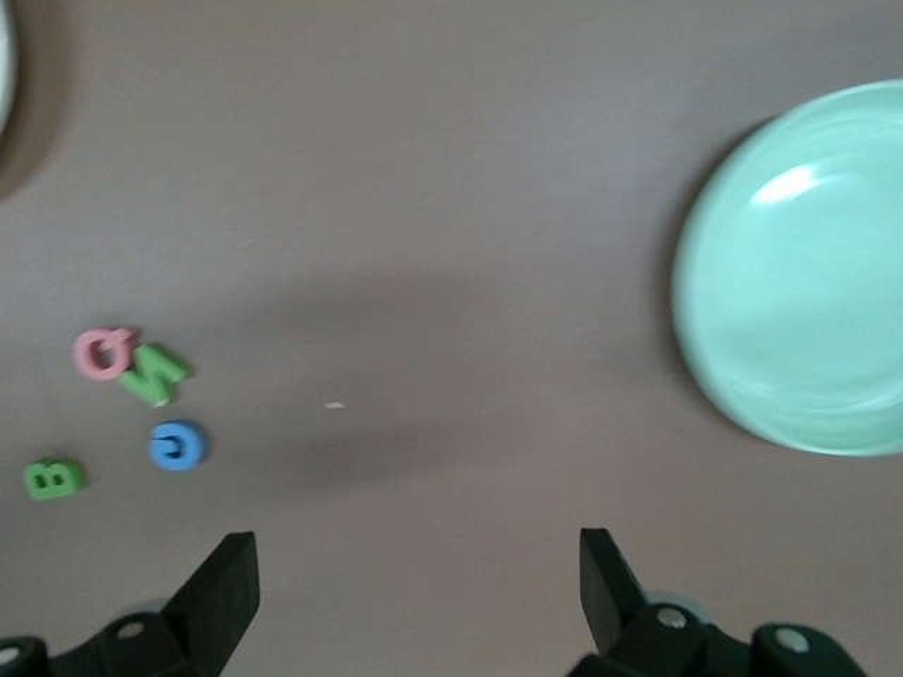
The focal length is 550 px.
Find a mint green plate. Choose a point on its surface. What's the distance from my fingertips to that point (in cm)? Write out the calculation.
Where the fingertips would meet: at (418, 539), depth ≈ 16.4 cm
Mint green plate: at (788, 267), depth ≈ 31.1 cm
Ahead = object depth − fingertip depth = 31.1 − 16.4 = 14.7 cm
Right of the fingertips ≈ 20.2 cm
Down from the fingertips ≈ -10.2 cm
Total distance = √(ahead² + right² + down²) = √(14.7² + 20.2² + (-10.2)²) = 27.0 cm
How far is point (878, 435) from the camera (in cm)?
31.4
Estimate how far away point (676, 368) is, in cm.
32.8
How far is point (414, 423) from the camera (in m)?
0.34
